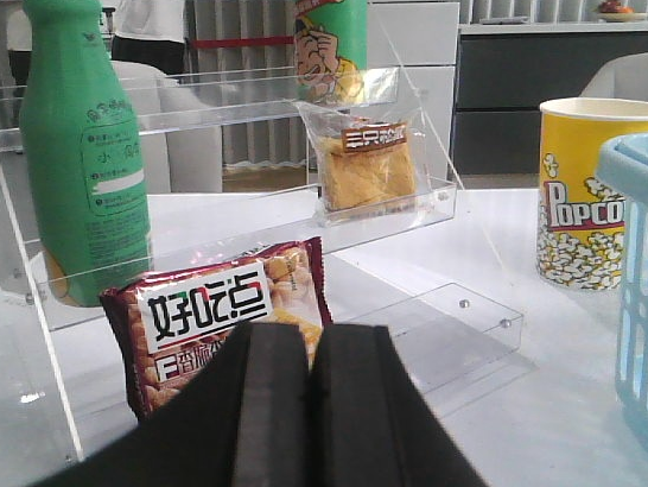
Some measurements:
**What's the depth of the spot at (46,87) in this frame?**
32.0 centimeters.

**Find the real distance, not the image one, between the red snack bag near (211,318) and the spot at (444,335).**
25.2 centimeters.

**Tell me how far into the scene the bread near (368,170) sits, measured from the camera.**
47.2 centimeters.

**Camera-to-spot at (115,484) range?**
6.6 centimeters.

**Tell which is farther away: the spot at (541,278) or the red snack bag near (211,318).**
The spot at (541,278).

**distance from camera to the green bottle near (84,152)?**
32.7 centimeters.

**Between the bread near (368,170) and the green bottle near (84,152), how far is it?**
22.5 centimeters.

